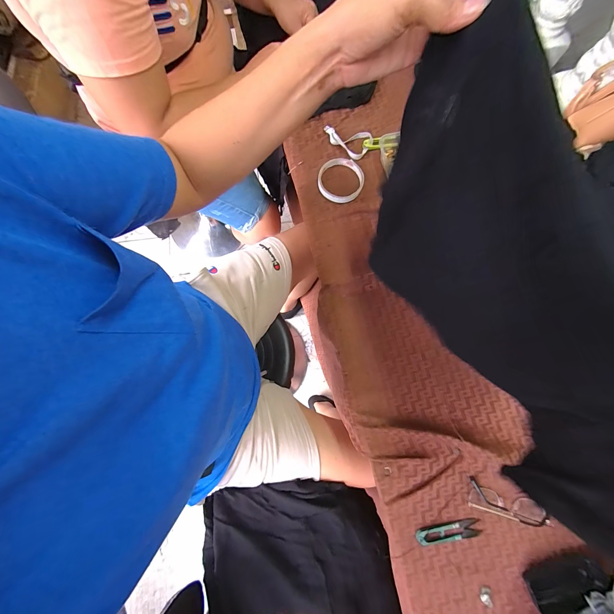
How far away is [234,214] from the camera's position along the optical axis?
2.320 feet

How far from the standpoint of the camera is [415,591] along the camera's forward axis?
395mm

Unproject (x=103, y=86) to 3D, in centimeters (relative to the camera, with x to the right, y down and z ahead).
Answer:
(-29.8, -32.3, 38.4)

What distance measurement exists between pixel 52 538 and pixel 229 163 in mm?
355

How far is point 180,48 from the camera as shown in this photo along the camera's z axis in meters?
0.46

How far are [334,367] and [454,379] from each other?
0.696ft

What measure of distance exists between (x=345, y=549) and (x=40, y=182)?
668 mm

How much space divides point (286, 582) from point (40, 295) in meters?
0.58

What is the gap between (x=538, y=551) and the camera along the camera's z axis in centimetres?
40.4

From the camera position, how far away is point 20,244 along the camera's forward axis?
0.19 m

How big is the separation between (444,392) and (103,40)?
0.71 meters

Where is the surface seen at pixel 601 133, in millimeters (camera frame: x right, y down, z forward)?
(554, -326, 494)

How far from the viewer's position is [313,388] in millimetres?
1054

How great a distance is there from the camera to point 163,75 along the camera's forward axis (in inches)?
15.84

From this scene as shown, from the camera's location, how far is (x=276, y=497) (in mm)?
505

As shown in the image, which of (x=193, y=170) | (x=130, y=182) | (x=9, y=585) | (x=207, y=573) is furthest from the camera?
(x=207, y=573)

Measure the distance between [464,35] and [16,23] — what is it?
1843 mm

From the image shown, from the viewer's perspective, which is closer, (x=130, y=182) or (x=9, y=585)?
(x=9, y=585)

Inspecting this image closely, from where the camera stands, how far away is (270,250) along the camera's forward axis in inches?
24.07

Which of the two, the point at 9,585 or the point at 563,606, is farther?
the point at 563,606

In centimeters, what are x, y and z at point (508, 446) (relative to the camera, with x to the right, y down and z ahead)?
(32.8, 22.7, 42.8)

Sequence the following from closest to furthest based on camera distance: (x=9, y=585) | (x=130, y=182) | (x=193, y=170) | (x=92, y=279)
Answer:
(x=9, y=585) < (x=92, y=279) < (x=130, y=182) < (x=193, y=170)

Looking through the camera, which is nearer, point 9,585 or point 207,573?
point 9,585
